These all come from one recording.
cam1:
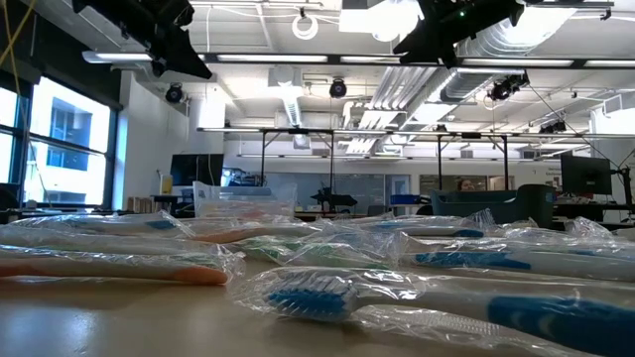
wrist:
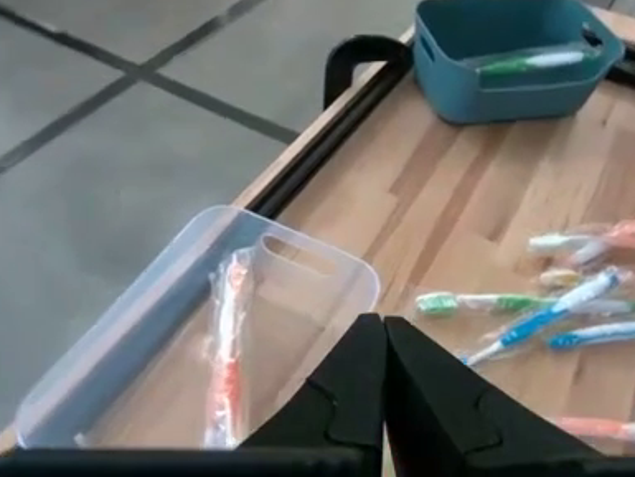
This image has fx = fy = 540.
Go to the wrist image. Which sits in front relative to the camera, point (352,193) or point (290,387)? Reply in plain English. Point (290,387) is nearer the lens.
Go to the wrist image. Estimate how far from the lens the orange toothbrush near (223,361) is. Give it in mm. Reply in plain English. The orange toothbrush near (223,361) sits about 383 mm away.
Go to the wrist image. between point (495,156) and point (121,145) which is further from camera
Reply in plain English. Point (121,145) is further away.
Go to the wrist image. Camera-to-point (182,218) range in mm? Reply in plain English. Approximately 1639 mm.
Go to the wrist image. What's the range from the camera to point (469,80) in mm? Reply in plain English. Depth: 533 mm.
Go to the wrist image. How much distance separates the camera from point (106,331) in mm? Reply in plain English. It's about 347 mm away.
